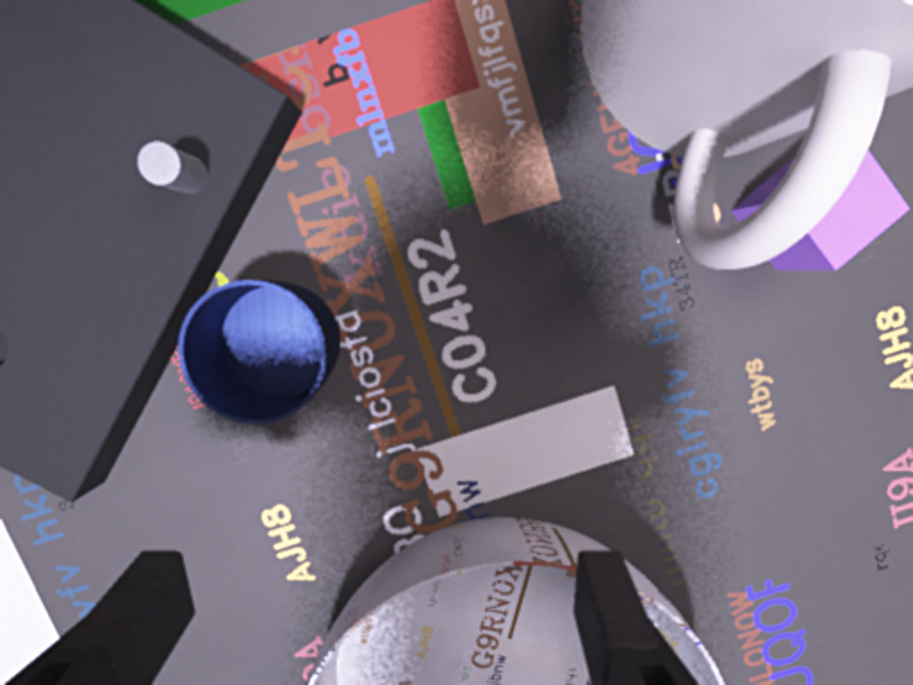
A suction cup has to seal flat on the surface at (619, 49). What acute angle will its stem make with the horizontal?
approximately 0 degrees
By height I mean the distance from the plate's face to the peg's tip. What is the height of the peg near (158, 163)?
approximately 1.5 cm
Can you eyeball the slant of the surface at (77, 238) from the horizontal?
approximately 0 degrees
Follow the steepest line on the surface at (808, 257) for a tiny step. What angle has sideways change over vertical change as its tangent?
approximately 0 degrees
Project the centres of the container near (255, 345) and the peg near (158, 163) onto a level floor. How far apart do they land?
approximately 5.2 cm
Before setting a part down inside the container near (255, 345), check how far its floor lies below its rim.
approximately 2.3 cm
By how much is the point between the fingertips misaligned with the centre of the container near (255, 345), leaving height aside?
approximately 5.7 cm
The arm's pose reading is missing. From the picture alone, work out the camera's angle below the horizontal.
approximately 82 degrees
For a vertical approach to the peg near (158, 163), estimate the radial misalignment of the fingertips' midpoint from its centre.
approximately 10.7 cm
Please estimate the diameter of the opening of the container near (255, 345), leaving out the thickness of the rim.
approximately 3.7 cm
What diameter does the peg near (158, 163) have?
approximately 1.0 cm
